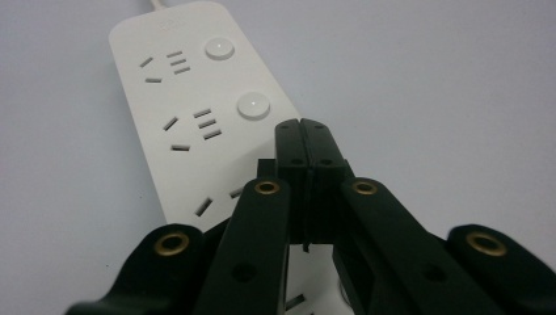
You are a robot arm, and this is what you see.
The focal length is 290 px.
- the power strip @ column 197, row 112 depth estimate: 12.8 centimetres.
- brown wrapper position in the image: No brown wrapper in view.
